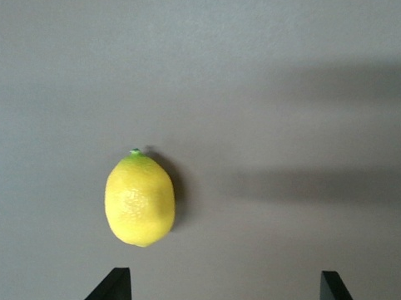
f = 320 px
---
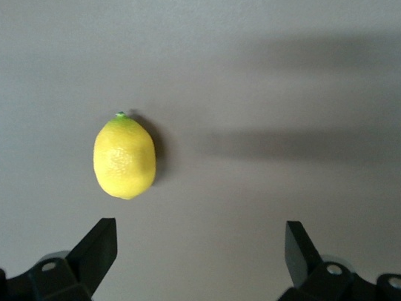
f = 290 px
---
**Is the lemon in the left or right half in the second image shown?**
left

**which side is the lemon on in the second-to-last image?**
left

